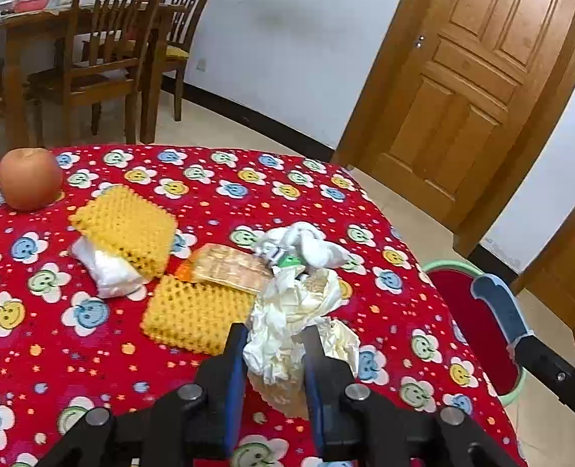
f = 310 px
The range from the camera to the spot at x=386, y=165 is 1.860 metres.
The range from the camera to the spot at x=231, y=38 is 1.720 metres.
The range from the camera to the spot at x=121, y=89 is 1.035 metres.
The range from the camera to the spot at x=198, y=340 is 0.198 metres.
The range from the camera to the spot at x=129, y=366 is 0.178 metres.
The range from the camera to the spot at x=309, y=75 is 1.631 metres.
